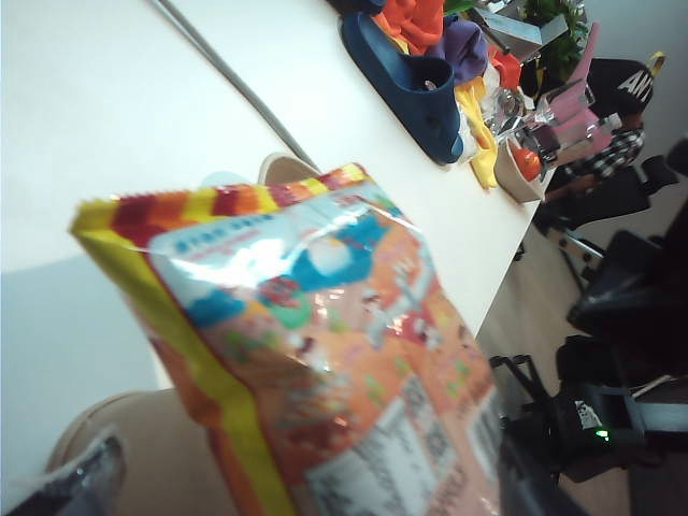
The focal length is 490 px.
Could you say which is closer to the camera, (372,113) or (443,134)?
(372,113)

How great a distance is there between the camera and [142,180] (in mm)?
304

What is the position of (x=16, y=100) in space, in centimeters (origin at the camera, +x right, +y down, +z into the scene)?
(-17.8, -8.4, 25.8)

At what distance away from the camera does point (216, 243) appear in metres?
0.137

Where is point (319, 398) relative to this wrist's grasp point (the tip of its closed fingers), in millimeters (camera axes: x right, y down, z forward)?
(0, 0, 39)

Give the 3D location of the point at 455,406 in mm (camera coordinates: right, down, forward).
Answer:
(37, 54, 179)

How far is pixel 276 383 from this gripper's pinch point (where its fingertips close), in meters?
0.040

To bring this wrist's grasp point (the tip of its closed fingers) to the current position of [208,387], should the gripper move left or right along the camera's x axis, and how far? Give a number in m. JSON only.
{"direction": "left", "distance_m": 0.031}

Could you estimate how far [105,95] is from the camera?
0.307 meters

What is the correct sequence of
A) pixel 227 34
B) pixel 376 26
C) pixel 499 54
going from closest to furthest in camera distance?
1. pixel 227 34
2. pixel 376 26
3. pixel 499 54

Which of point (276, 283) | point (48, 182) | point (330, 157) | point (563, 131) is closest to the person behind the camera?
point (276, 283)

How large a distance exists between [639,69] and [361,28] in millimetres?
1551

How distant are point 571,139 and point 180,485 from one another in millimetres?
1392

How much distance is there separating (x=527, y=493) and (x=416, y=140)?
26.96 inches

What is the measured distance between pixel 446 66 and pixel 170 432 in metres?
0.666

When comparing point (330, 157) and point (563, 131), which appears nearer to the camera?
point (330, 157)

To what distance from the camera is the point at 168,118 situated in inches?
13.46

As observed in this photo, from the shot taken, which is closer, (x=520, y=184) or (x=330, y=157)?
(x=330, y=157)

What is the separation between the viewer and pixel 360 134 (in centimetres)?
58.2

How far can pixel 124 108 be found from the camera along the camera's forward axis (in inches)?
12.36

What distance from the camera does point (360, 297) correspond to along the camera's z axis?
161 mm

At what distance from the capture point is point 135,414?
20.3 centimetres

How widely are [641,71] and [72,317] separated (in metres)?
2.040

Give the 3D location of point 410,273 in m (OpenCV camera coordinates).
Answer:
(0.022, 0.005, 0.186)

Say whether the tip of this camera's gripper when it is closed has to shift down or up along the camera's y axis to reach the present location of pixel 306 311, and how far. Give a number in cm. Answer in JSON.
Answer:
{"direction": "up", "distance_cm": 2.3}

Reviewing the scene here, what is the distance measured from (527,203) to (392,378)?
1.130 meters

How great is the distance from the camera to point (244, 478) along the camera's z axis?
0.141 meters
